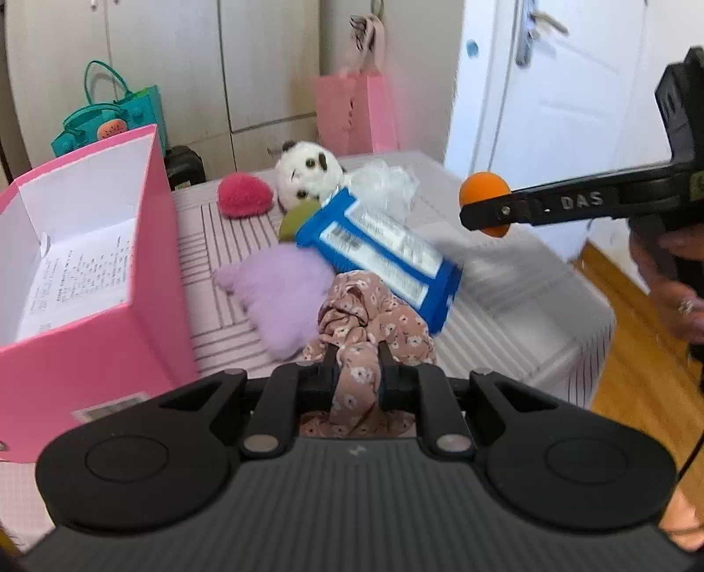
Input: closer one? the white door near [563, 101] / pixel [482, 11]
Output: pixel [482, 11]
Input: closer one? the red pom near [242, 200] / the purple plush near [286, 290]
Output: the purple plush
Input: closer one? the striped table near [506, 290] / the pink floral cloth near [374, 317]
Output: the pink floral cloth
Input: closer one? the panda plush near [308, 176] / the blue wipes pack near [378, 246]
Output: the blue wipes pack
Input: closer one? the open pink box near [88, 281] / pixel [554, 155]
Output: the open pink box near [88, 281]
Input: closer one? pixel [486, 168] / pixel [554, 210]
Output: pixel [554, 210]
